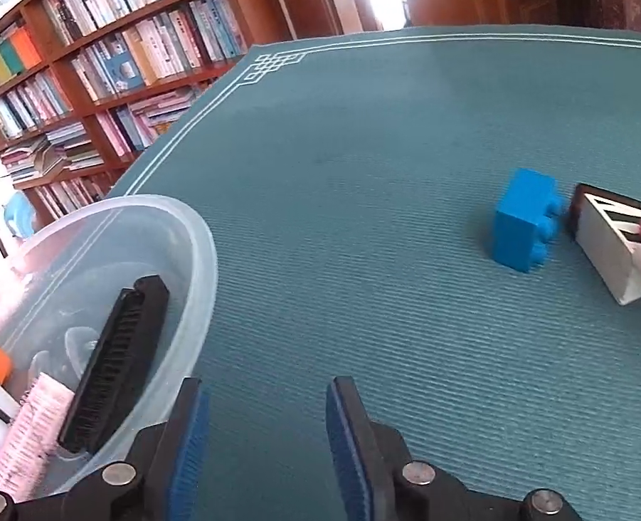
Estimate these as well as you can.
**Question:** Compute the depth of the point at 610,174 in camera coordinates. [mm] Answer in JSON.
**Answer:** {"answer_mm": 203}

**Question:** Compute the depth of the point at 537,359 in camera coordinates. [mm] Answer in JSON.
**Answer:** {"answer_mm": 150}

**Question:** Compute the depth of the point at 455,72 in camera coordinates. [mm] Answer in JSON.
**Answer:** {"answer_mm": 331}

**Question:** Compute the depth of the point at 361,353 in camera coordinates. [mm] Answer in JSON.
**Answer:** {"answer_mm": 176}

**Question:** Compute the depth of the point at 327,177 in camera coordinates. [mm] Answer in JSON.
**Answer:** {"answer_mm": 270}

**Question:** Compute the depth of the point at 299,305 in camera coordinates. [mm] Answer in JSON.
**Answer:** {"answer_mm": 203}

